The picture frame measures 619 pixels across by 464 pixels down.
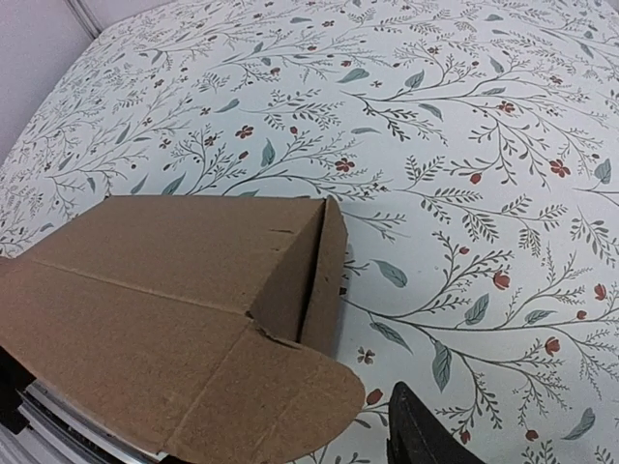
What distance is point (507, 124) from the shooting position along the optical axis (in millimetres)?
241

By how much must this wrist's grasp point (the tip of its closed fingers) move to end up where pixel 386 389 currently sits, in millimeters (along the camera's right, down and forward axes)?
(43, 41, 82)

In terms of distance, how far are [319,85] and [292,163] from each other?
0.10 m

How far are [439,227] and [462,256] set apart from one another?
2.6 cm

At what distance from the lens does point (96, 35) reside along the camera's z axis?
0.63 metres

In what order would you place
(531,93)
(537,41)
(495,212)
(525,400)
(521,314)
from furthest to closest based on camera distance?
(537,41) > (531,93) > (495,212) > (521,314) > (525,400)

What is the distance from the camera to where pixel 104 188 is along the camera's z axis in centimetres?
30.9

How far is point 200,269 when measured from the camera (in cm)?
11.9

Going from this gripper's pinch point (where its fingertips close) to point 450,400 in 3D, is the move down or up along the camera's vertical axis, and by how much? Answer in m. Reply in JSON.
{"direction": "down", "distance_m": 0.047}

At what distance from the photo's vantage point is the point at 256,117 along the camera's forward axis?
301mm

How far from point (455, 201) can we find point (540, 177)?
0.08 meters

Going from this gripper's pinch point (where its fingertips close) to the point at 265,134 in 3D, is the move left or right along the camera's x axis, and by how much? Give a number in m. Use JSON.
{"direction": "left", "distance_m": 0.042}

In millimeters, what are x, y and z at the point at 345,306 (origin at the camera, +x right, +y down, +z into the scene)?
(22, 48, 203)

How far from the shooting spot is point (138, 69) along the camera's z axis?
424 mm

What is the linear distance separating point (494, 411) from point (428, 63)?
0.31m

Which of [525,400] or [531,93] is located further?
[531,93]

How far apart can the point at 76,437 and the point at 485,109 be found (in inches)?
18.38

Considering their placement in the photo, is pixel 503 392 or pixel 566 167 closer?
pixel 503 392

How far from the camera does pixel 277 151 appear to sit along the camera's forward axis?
0.899 feet

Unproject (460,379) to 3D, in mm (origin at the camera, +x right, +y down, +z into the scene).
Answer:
(88, 88, 167)

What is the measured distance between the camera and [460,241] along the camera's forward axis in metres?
0.21

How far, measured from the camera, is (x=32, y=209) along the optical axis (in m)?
0.33

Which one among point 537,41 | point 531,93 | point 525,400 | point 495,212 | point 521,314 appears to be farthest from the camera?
point 537,41

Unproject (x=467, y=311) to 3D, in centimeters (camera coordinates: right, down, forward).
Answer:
(9.7, 5.1, 18.5)

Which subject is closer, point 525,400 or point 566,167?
point 525,400

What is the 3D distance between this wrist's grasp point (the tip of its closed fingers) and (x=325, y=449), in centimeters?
10.5

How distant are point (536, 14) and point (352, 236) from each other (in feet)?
1.40
